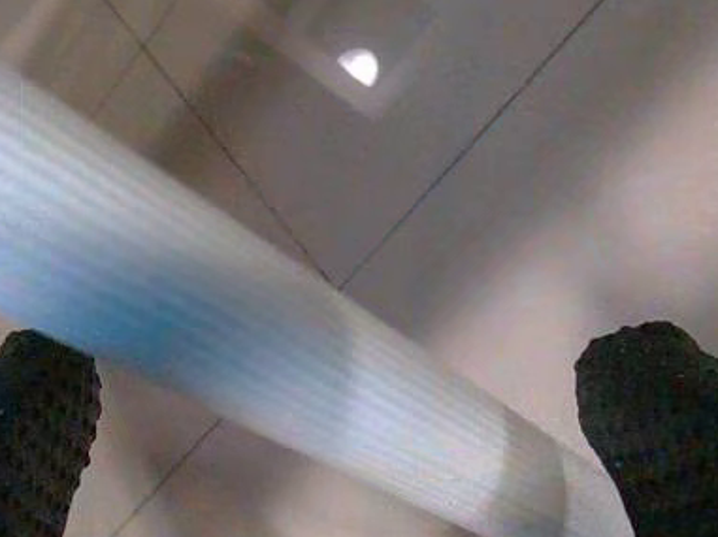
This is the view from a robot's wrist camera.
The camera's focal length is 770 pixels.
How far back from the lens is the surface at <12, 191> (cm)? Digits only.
6.6

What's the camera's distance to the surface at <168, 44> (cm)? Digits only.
95.7

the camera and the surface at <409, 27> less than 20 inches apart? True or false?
false

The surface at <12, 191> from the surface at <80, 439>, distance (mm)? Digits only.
37

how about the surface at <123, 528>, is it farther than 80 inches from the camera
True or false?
false

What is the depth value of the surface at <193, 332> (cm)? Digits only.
7.7

